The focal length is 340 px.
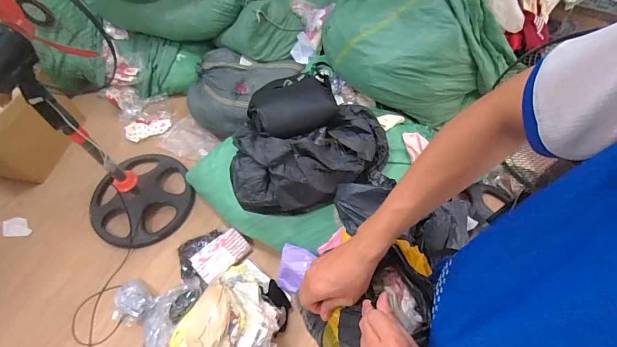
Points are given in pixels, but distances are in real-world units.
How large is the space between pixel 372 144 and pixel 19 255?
62.26 inches

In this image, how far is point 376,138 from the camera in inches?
50.85

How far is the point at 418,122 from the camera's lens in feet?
4.909

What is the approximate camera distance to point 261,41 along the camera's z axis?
62.61 inches

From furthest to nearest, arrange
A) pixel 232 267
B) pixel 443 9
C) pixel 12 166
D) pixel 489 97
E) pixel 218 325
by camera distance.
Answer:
1. pixel 12 166
2. pixel 232 267
3. pixel 443 9
4. pixel 218 325
5. pixel 489 97

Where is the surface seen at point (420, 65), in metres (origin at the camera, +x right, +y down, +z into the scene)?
(0.426, -0.411, 1.279)

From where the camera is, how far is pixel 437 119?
1488 millimetres

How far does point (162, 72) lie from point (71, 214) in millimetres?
807

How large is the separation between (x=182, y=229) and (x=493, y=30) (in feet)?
4.856

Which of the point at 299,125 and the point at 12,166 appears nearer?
the point at 299,125

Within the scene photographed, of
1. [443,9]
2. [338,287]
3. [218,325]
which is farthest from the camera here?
[443,9]

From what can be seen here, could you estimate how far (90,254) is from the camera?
142.1 centimetres

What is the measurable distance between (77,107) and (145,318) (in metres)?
1.121

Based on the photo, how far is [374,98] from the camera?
144.4cm

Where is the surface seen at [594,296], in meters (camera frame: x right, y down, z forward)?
(0.195, 0.084, 0.230)

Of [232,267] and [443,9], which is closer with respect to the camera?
[443,9]

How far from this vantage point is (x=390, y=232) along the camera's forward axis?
1.415ft

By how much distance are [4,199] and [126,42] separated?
975mm

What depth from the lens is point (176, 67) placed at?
175.1 centimetres

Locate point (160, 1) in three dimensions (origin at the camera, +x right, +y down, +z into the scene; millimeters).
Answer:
(-710, -821, 1610)

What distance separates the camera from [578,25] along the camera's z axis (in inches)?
64.17

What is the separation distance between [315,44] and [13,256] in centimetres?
167.2

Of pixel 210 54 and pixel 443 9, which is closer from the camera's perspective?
pixel 443 9
